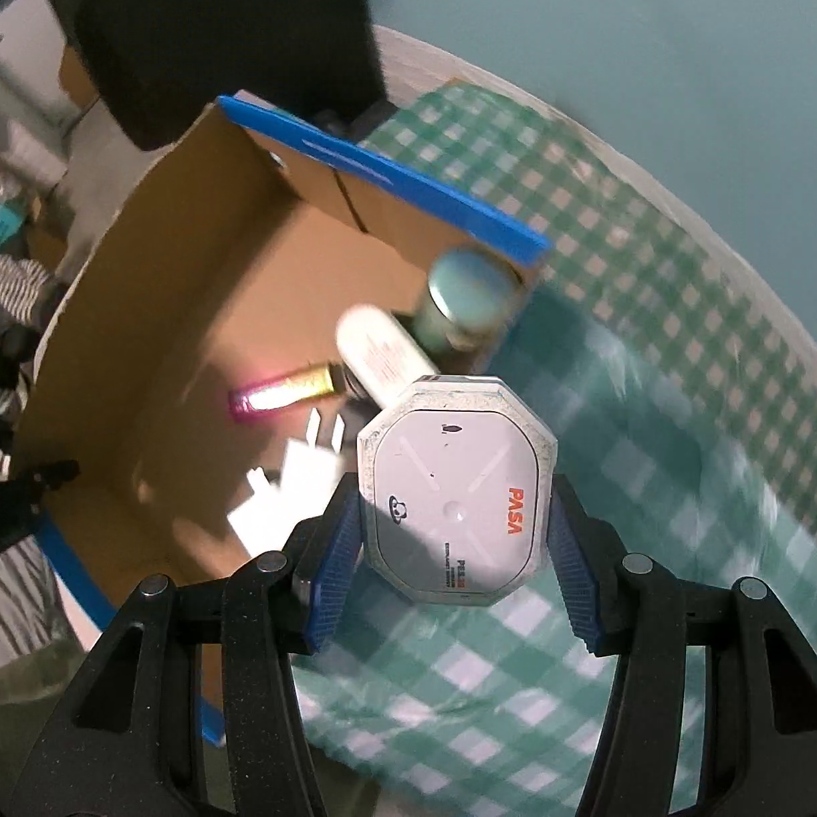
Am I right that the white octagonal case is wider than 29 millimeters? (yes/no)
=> Yes
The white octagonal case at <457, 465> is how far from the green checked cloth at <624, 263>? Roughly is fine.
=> 622 millimeters
